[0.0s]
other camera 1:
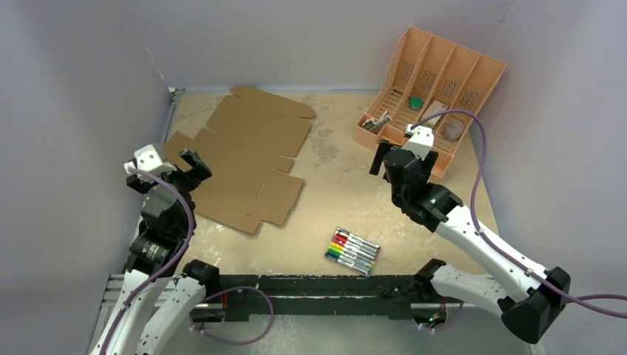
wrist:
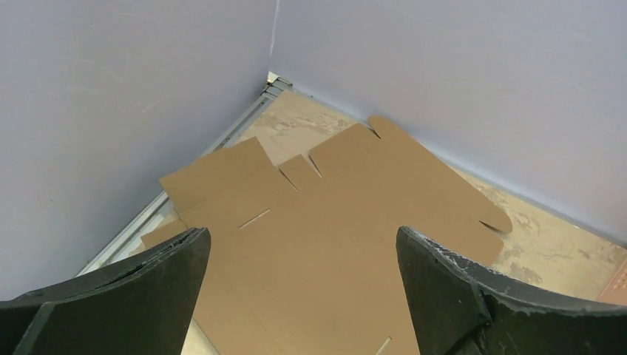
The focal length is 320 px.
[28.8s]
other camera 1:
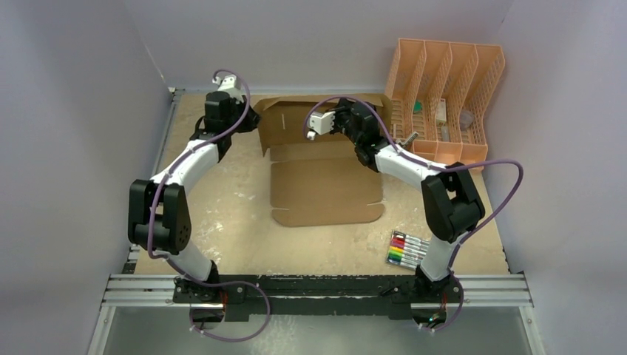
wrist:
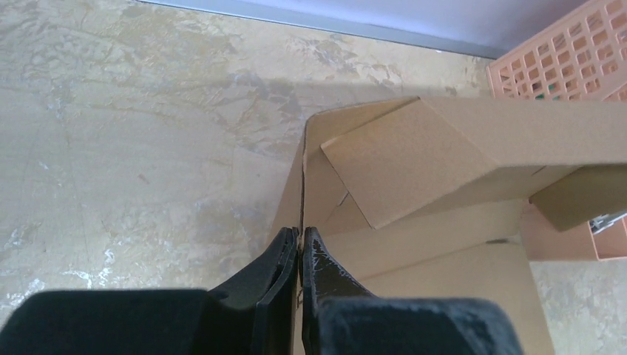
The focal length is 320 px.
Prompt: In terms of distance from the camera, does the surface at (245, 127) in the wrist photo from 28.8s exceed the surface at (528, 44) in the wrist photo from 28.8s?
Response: No.

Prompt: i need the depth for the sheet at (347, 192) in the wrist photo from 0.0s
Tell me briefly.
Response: I'd estimate 57.2 centimetres.

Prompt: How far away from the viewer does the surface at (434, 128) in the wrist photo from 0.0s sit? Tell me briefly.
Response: The camera is 68.3 centimetres from the surface at (434, 128) in the wrist photo from 0.0s.

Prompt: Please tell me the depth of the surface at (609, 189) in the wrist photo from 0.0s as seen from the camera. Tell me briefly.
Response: I'd say 62.2 centimetres.

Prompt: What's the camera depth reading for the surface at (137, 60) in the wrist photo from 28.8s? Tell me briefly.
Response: 30.7 centimetres from the camera.

